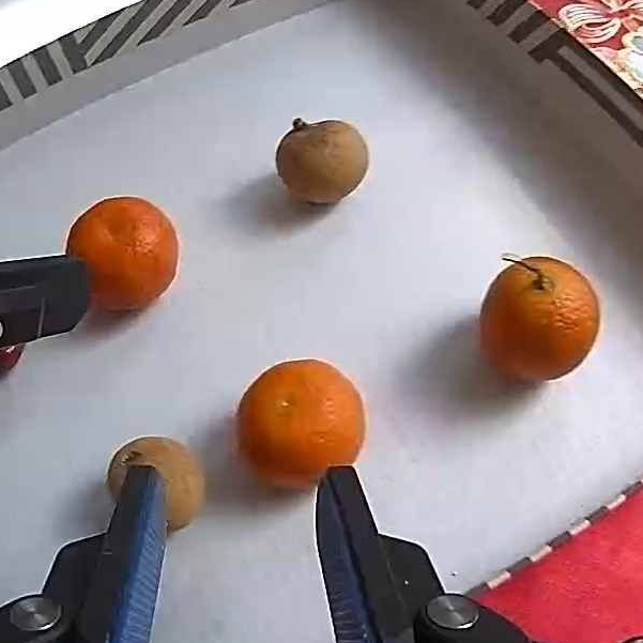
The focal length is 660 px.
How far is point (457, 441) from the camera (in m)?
0.166
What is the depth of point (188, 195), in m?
0.223
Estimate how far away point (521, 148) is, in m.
0.205
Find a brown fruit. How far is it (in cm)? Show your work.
Pixel: (321, 157)
Opposite edges: (275, 160), (367, 163)
Span in the image = √((367 - 275)² + (163 - 160)²) = 92 px
Physical span ≈ 2.8 cm
Distance = focal length · physical span / span in the image = 660 · 2.8 / 92 = 20.1 cm
